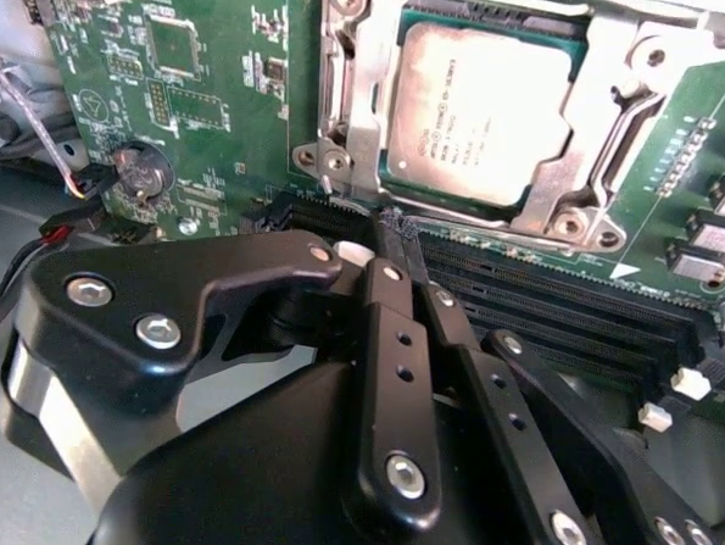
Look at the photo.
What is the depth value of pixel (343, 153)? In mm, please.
I'd estimate 142mm.

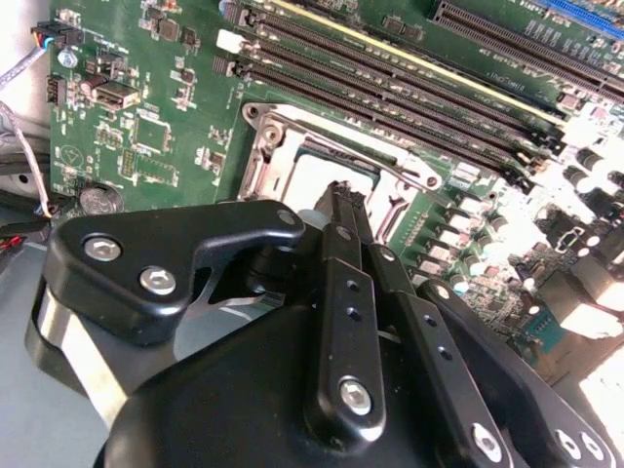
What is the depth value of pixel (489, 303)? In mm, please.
I'd estimate 230mm.

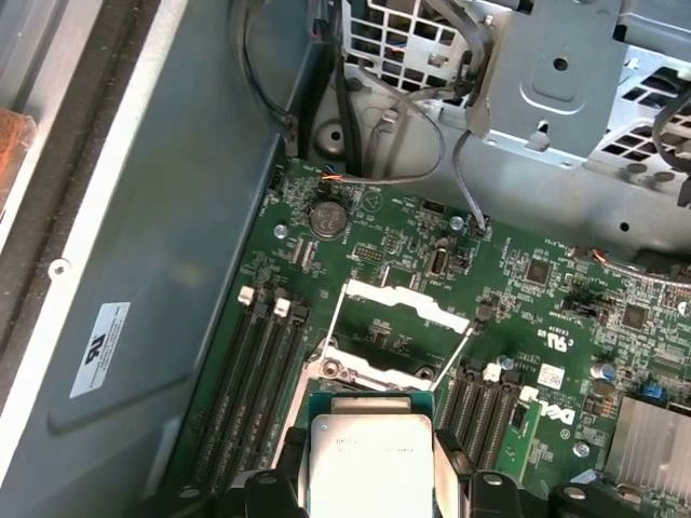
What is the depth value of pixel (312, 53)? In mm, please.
I'd estimate 260mm.

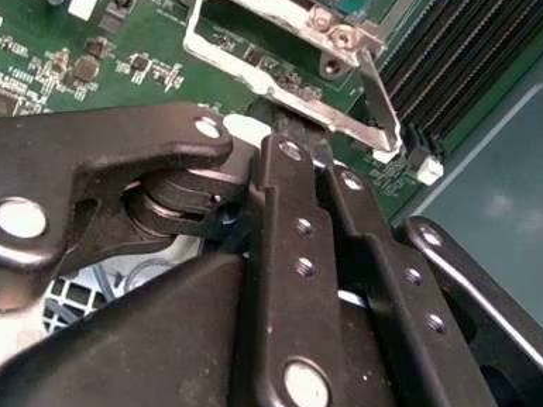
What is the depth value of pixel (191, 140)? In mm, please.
I'd estimate 106mm.

